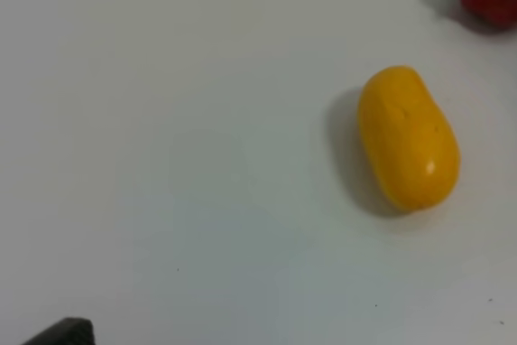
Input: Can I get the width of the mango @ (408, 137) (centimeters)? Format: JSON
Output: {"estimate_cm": 5.9}
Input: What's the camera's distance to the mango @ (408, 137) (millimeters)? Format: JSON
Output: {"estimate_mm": 359}
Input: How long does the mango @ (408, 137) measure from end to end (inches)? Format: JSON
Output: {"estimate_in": 4.0}
